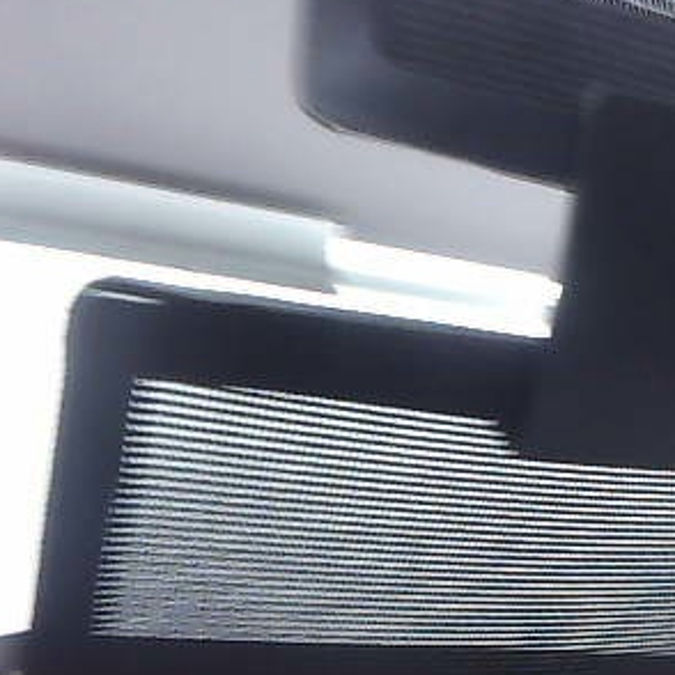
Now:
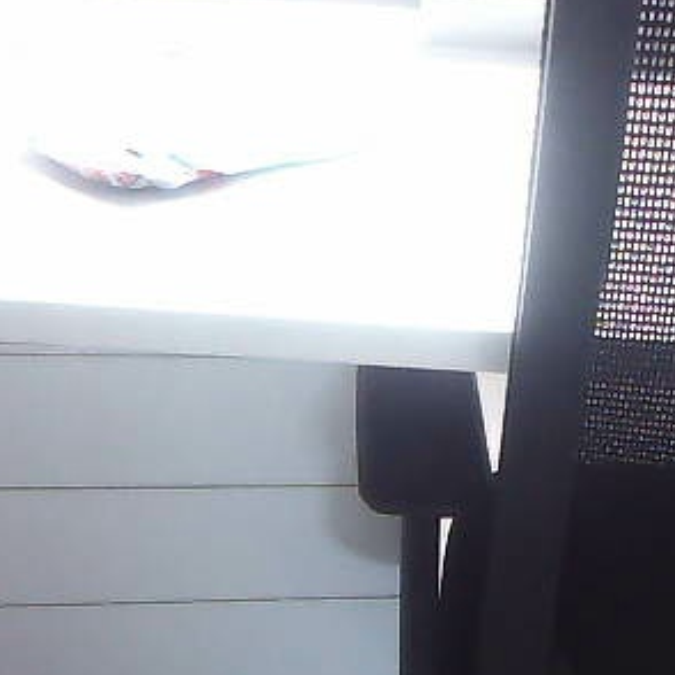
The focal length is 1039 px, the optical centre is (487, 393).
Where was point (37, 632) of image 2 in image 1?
out of view
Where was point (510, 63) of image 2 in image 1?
[65, 247]
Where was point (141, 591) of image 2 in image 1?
out of view
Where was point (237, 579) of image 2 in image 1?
out of view
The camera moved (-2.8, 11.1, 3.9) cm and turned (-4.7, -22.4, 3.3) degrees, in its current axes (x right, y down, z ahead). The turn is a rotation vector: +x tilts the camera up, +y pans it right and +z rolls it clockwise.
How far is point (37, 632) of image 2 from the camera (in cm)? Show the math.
Same point in image 1: out of view, so can't triangulate
Estimated depth ≈ 94.1 cm
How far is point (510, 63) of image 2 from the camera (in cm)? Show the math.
Same point in image 1: (65, 247)
Lens distortion: small
Without the rotation = (65, 247) rotated by (4.7, 22.4, -3.3) degrees = (480, 184)
Shift in y = 184 − 63 = 121 px
Pixels from centre = 184 − 393 = -209 px
Depth = (focal length × move down − pixels from centre × move ahead) ÷ shift = (1039 × 11.1 − (-209) × 3.9) ÷ 121 = (11532.9 − (-815.1)) ÷ 121 = 12348 ÷ 121 = 102.0 cm
